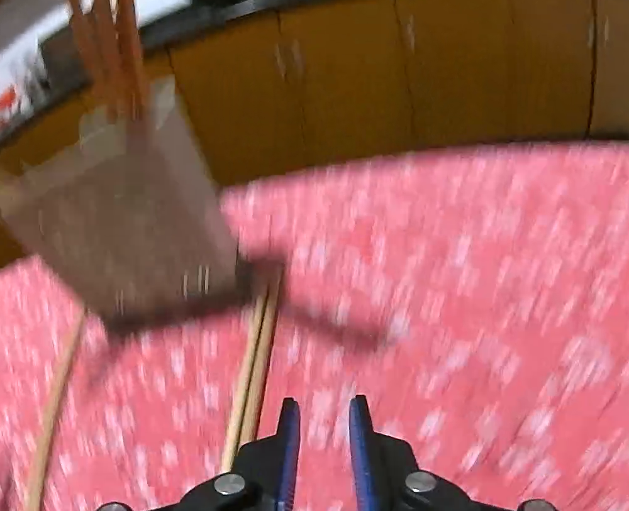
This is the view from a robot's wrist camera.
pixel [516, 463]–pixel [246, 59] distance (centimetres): 132
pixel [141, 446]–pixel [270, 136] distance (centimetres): 131
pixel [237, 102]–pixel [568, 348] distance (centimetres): 131
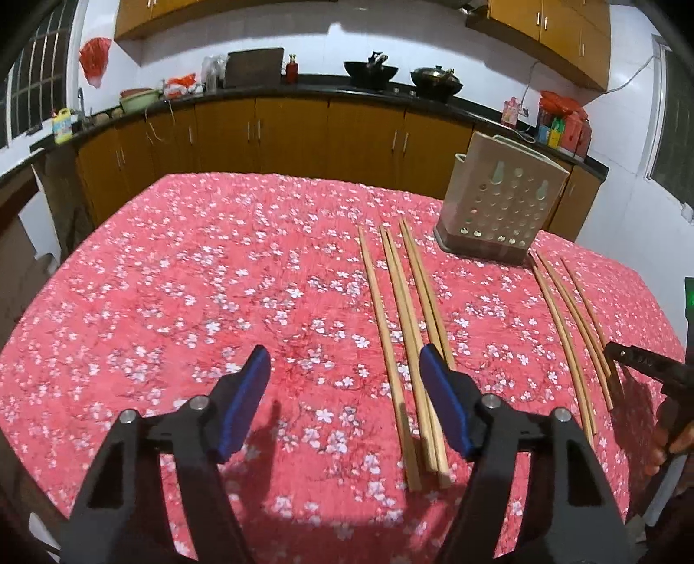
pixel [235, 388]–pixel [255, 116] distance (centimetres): 145
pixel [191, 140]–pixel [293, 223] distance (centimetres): 143
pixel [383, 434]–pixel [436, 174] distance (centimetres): 146
